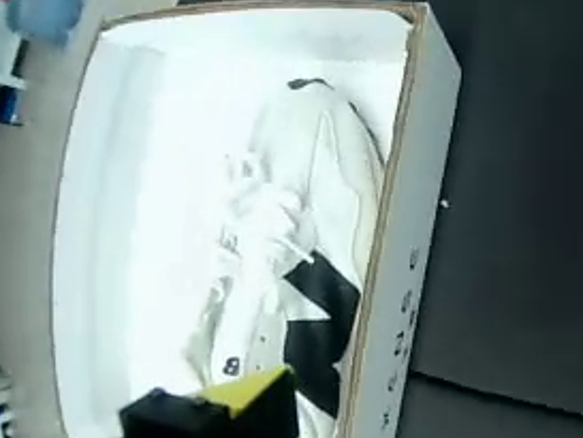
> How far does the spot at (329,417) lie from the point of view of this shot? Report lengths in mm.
I'd say 264 mm.
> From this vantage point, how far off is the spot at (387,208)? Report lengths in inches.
Close to 8.1 in.
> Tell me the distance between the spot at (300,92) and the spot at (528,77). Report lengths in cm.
Roughly 15.4 cm.
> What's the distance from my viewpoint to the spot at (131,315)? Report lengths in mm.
433 mm, roughly.
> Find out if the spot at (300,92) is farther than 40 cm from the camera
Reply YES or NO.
NO
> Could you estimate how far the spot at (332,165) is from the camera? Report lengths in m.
0.271 m.
